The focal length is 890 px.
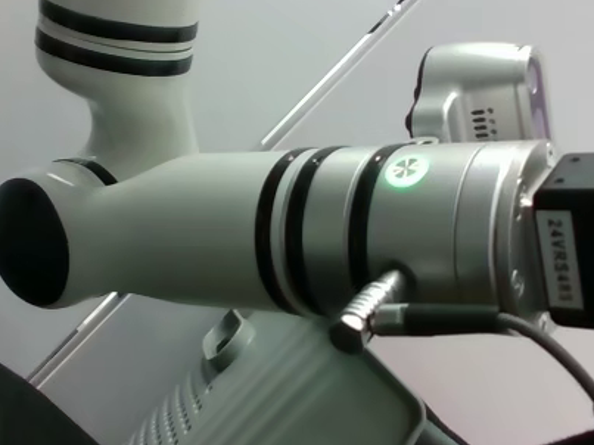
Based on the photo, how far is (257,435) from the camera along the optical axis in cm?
43.3

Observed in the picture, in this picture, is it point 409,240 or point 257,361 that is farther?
point 257,361

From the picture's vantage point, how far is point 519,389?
0.74 metres

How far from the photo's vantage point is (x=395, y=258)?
0.695 feet

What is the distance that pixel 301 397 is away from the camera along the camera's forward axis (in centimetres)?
43.1

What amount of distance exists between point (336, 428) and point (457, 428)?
1.058 feet

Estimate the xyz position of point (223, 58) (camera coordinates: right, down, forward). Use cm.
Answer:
(-5.1, -11.5, 62.0)

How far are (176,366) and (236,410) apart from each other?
0.659 ft

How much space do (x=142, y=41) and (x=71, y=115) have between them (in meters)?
0.31

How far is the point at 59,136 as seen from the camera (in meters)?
0.60

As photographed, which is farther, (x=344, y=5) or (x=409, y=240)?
(x=344, y=5)

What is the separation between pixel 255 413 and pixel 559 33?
1.343 ft

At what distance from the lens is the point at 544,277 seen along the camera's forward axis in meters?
0.21

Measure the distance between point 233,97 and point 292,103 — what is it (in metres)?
0.04

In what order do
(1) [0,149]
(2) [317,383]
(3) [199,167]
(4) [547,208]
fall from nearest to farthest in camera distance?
(4) [547,208], (3) [199,167], (2) [317,383], (1) [0,149]

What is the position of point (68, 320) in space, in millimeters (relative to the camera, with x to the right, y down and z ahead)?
(-161, 69, 622)

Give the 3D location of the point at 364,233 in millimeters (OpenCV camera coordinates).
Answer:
(16, 3, 218)

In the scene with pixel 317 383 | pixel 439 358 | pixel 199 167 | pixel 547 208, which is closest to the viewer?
pixel 547 208

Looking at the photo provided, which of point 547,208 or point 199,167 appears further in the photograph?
point 199,167

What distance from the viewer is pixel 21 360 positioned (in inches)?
24.14

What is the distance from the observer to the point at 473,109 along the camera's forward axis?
326 mm

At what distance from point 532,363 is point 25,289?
0.52 meters

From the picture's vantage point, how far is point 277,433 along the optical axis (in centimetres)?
43.1
